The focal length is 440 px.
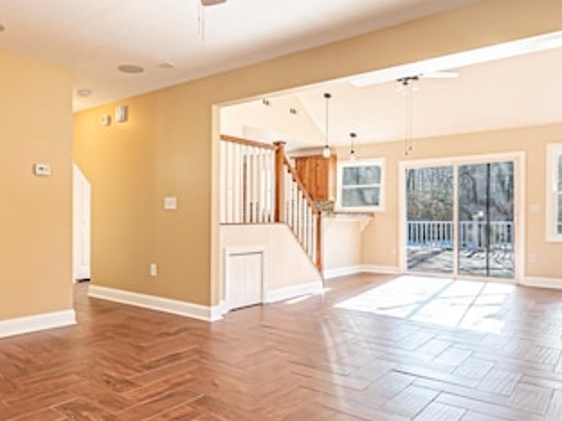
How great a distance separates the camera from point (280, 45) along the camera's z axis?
400 cm

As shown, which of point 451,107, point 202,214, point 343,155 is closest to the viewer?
point 202,214

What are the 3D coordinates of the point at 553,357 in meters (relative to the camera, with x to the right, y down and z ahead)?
(2.06, 1.14, 3.79)

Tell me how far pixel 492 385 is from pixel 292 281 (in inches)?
129

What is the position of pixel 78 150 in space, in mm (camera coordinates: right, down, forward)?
(-2892, -852, 5921)

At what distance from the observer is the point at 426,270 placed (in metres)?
8.67

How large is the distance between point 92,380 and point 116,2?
258cm

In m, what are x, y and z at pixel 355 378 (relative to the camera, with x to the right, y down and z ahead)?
(0.47, 1.13, 3.08)

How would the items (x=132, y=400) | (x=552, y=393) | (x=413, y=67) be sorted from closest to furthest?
(x=132, y=400), (x=552, y=393), (x=413, y=67)

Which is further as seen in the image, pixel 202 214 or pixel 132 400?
pixel 202 214

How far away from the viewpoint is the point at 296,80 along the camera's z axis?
4131mm

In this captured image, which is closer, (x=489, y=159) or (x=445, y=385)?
(x=445, y=385)

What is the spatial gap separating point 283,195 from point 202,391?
144 inches

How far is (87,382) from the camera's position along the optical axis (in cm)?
274

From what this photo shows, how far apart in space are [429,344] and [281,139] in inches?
194

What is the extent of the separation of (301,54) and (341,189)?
17.9ft

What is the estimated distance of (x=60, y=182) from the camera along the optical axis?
13.6ft

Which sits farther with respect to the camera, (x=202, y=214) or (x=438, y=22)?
(x=202, y=214)

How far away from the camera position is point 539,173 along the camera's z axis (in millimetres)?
7607

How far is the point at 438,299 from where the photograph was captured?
6.21m

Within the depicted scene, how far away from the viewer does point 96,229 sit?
5661mm

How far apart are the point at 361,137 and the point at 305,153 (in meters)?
1.15

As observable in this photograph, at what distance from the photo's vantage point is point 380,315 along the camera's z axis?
5078 millimetres
